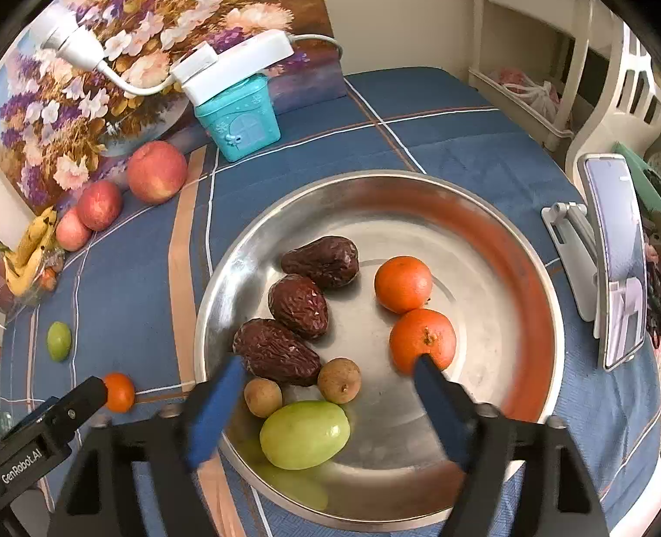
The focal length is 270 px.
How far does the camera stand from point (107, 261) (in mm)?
239

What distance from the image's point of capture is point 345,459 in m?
0.127

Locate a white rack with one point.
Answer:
(610, 84)

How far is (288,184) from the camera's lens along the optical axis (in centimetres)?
22.8

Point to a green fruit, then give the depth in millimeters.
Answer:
[304,434], 112 millimeters

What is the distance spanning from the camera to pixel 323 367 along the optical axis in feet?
0.468

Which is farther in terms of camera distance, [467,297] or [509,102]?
[509,102]

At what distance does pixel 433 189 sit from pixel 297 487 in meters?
0.206

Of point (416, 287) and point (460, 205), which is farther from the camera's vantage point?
point (460, 205)

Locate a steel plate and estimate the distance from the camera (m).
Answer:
(523, 266), 0.139 m

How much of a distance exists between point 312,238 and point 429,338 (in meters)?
0.109

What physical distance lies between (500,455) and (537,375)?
0.106m

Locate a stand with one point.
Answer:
[616, 266]

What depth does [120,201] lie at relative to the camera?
0.916 feet

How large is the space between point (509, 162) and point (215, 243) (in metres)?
0.293

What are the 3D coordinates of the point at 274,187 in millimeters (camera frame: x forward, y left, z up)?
(229, 50, 74)

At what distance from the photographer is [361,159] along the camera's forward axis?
9.19 inches

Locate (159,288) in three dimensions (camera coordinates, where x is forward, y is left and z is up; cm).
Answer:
(20.2, 15.3, -1.6)

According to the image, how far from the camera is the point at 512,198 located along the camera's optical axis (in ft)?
0.628

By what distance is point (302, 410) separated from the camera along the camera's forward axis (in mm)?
122

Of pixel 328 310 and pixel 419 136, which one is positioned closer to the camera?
pixel 328 310
